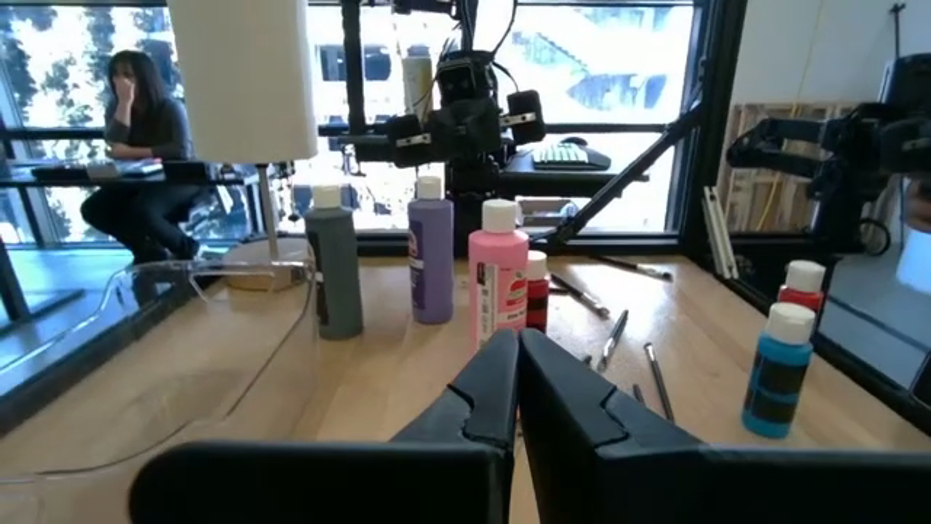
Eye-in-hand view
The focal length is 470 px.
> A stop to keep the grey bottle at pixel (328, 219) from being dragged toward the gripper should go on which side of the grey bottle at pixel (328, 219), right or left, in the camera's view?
right
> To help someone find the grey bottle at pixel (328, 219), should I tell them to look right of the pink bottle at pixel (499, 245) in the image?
no
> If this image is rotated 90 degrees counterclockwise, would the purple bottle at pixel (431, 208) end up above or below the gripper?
below
